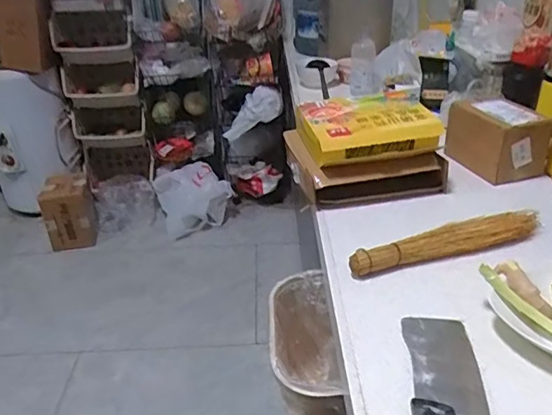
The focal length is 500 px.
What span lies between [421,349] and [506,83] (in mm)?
800

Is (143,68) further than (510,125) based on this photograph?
Yes

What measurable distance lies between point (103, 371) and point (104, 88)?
132.1cm

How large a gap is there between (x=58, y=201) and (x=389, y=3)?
4.916 ft

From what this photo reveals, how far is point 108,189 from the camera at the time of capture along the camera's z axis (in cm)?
227.5

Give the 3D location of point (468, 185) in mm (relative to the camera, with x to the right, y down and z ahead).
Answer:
(384, -44, 1009)

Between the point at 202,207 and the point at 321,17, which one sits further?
the point at 202,207

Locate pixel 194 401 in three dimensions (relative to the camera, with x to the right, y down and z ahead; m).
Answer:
(-0.243, 0.577, 1.504)

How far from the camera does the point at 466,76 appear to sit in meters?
1.50

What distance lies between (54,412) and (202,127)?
174.9cm

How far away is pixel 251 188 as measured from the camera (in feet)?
7.99

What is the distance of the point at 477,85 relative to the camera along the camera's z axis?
4.402 feet

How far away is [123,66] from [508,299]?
2.16m

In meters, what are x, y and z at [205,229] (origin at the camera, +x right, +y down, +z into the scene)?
(-0.322, 0.101, 2.307)

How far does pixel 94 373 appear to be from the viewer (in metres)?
1.63

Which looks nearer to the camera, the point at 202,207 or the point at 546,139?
the point at 546,139

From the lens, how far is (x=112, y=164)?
276.3 cm

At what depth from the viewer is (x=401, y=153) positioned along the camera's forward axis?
0.96m

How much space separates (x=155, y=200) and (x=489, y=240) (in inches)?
70.31

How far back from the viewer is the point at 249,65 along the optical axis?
2234 mm

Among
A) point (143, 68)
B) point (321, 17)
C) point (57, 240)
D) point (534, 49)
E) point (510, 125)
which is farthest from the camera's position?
point (143, 68)

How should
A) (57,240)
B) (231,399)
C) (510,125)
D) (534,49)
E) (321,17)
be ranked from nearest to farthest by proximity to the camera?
(510,125)
(534,49)
(231,399)
(321,17)
(57,240)

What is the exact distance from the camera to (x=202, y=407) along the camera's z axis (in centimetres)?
148.3
